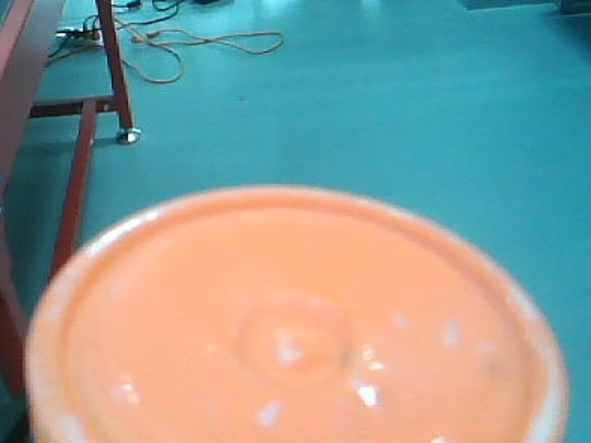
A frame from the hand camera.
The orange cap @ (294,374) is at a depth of 3.1 in.
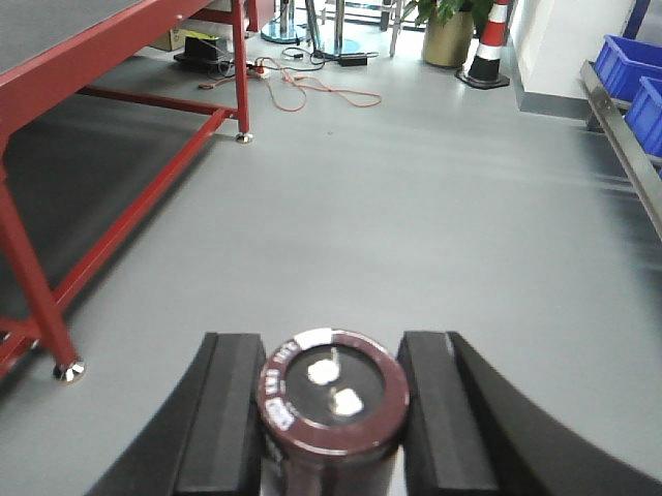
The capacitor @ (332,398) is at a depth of 4.0 in.
